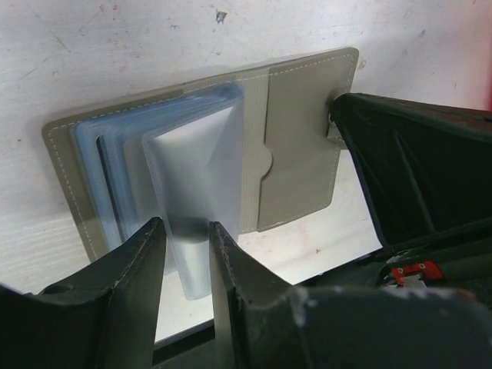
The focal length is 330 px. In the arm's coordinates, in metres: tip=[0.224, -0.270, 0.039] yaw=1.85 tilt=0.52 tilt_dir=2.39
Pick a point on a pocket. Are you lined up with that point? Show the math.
Pocket: at (197, 161)
Going straight down, the gripper lands at: (181, 219)
Gap right in the image ≈ 0.010 m
Gap up in the image ≈ 0.027 m
Image right, in the arm's axes = (cos(yaw), sin(yaw)) = (cos(1.85), sin(1.85)) = (-0.276, 0.961)
Image up, in the arm's axes = (-sin(yaw), cos(yaw)) = (-0.961, -0.276)
Move = gap right × image right + gap up × image up = 0.010 × (-0.276, 0.961) + 0.027 × (-0.961, -0.276) = (-0.029, 0.002) m
Target = tip + move = (0.224, -0.270) + (-0.029, 0.002) = (0.195, -0.268) m
Length of the move = √((-0.029)² + 0.002²) = 0.029 m
Lined up (within 0.02 m)? 0.029 ≥ 0.02, so no
